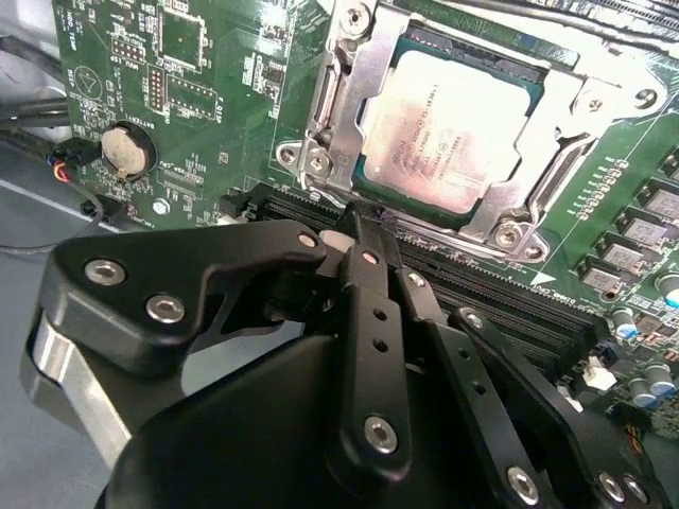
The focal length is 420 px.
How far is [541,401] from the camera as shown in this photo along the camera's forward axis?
0.316 ft

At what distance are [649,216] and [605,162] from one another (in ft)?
0.072

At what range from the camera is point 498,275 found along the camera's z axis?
15.8 cm

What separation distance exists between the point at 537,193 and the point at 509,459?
3.49 inches

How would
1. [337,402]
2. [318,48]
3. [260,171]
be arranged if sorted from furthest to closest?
[260,171] > [318,48] > [337,402]

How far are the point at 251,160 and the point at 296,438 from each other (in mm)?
118

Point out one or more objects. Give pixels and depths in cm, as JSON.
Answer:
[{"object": "cpu cover", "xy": [355, 101], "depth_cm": 12.9}, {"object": "coin battery", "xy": [125, 148], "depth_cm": 16.6}]

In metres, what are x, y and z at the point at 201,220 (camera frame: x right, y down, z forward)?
(-0.060, -0.014, 0.185)

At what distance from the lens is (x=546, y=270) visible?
0.151m

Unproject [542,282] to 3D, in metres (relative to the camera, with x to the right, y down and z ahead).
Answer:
(0.075, 0.011, 0.154)

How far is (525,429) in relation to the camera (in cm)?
9.7

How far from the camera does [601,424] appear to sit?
0.593 feet

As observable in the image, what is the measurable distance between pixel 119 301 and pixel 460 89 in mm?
102

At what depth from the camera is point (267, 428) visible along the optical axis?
0.063 m

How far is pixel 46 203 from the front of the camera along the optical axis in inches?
7.70

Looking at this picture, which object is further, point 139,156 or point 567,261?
point 139,156

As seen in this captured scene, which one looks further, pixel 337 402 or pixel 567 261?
pixel 567 261

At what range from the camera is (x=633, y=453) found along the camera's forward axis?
168 mm
